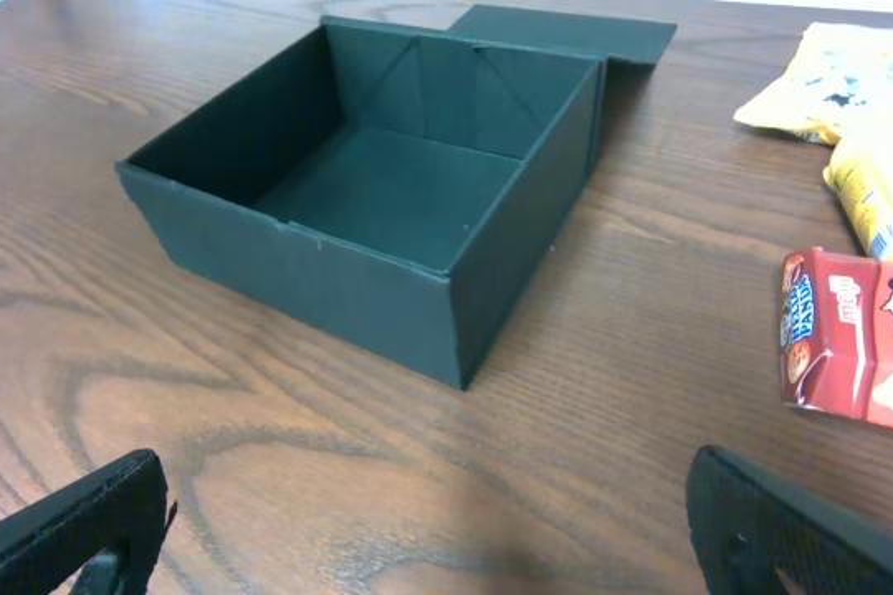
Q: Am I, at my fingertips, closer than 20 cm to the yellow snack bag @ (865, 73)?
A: No.
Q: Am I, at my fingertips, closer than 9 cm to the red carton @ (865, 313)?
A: No.
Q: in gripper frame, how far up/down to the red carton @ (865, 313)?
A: Down 2.0 cm.
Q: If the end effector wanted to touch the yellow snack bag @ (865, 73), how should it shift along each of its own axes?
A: Right 28.3 cm, then up 5.9 cm, then forward 29.7 cm.
